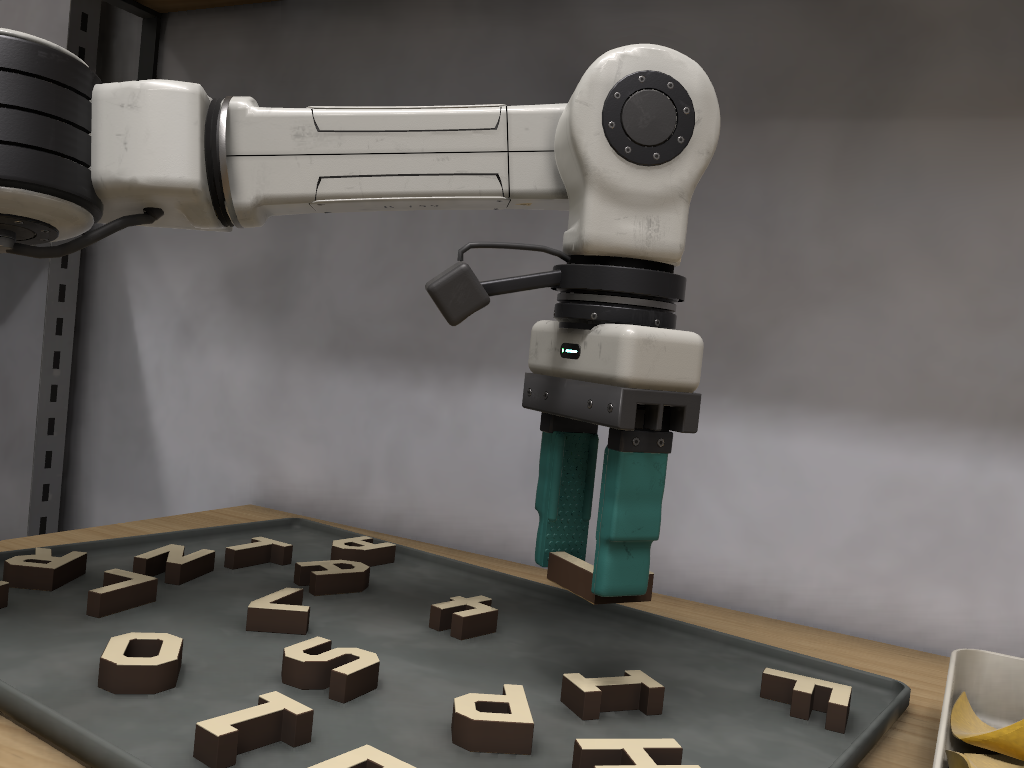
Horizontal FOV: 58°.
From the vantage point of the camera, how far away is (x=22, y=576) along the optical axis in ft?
1.957

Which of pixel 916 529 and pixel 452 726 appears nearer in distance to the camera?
pixel 452 726

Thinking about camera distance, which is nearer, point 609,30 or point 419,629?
point 419,629

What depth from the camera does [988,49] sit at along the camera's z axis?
2.175ft

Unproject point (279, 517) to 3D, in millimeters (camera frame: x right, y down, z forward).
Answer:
(-229, 132, 919)

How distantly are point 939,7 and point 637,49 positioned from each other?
0.356 metres

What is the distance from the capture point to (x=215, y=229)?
0.553 m

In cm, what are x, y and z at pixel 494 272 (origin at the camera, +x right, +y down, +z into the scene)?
(-1.6, -10.1, 84.4)

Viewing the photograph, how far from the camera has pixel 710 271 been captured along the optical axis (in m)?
0.753

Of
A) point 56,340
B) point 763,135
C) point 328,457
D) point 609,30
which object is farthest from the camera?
point 56,340

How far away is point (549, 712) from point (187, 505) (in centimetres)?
65.3

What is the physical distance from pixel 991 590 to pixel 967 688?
0.154 m

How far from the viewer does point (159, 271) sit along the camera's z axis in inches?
40.91

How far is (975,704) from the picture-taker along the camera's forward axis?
529 mm

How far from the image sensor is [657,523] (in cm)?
46.5

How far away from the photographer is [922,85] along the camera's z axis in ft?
2.239

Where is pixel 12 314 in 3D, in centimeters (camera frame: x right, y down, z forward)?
(-62.0, -8.6, 115.6)

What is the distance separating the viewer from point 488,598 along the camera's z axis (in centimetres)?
63.0

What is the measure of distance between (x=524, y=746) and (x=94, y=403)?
835 mm

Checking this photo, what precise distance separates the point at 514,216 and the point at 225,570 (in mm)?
388

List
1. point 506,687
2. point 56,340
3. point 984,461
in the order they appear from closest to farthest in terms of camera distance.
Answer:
point 506,687, point 984,461, point 56,340

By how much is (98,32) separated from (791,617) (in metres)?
0.961
